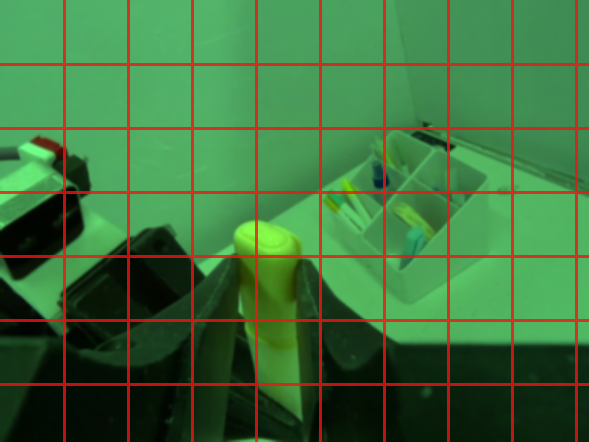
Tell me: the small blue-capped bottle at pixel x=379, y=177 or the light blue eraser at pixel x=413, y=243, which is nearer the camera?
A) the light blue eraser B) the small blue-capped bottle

A

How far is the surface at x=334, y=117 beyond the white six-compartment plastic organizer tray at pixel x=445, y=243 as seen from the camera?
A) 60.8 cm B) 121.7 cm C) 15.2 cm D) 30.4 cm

D

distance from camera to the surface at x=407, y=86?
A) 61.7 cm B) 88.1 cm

B

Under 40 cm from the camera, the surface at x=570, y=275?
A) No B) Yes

A

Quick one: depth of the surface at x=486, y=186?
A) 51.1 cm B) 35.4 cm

A

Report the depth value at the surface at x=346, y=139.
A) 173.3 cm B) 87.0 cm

B

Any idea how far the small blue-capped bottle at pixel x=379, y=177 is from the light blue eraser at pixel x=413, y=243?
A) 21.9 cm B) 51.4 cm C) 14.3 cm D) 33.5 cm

C

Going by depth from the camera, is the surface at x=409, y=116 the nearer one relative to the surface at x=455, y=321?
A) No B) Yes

A

